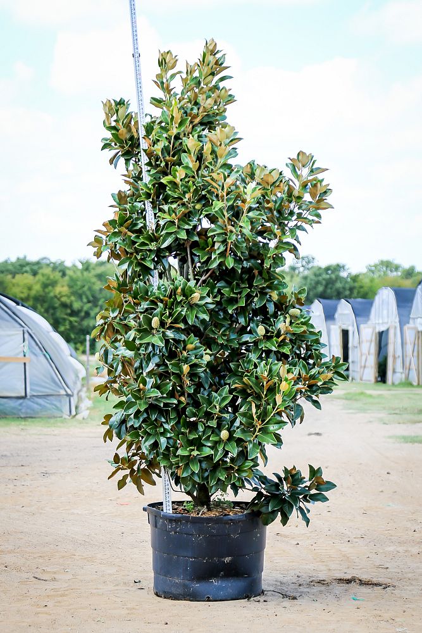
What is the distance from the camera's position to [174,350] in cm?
445

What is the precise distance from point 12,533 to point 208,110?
164 inches

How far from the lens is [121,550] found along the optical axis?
20.4 feet

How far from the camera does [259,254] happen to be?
4.72 m

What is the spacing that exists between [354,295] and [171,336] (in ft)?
166

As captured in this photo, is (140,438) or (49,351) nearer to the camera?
(140,438)

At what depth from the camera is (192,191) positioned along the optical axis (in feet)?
15.0

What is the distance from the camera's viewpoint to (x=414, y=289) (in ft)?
83.5

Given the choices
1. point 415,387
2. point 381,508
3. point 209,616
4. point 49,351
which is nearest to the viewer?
point 209,616

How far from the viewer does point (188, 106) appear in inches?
195

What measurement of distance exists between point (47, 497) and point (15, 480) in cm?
127

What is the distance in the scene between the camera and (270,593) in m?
4.82

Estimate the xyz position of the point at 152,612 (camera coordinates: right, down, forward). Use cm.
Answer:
(-34, 173, 432)

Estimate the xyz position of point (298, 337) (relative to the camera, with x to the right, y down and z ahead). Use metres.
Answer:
(0.57, 0.13, 4.77)

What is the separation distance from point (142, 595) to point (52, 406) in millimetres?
11105

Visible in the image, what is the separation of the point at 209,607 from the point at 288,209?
2473 mm

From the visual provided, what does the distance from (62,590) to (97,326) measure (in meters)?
1.76

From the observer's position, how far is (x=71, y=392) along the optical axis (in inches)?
611

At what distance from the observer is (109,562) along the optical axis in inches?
227

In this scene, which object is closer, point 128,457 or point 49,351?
point 128,457

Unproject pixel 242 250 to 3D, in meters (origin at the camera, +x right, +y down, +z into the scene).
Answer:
(0.19, -0.40, 4.56)

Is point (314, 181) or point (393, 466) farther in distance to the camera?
point (393, 466)

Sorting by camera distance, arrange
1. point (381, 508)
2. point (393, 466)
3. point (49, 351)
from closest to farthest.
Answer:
point (381, 508) < point (393, 466) < point (49, 351)
